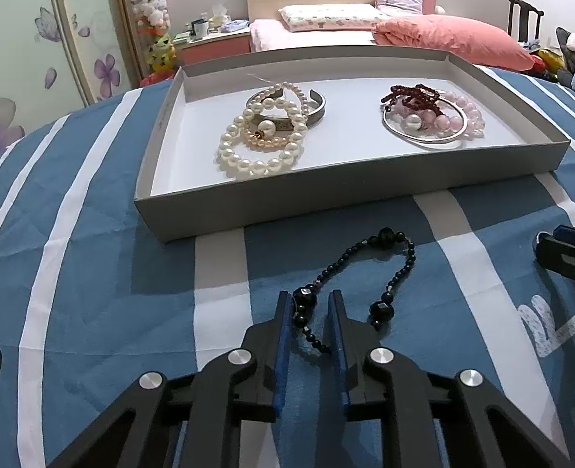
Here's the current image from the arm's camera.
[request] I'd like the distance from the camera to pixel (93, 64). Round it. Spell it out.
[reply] forty-three inches
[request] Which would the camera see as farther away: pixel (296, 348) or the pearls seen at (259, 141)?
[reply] the pearls seen at (259, 141)
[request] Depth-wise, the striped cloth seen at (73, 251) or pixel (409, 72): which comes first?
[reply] the striped cloth seen at (73, 251)
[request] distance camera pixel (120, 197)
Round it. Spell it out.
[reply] seven inches
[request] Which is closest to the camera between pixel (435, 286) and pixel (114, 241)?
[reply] pixel (435, 286)
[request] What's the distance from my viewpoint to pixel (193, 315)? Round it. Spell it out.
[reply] five inches
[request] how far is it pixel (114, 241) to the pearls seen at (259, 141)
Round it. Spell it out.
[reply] five inches
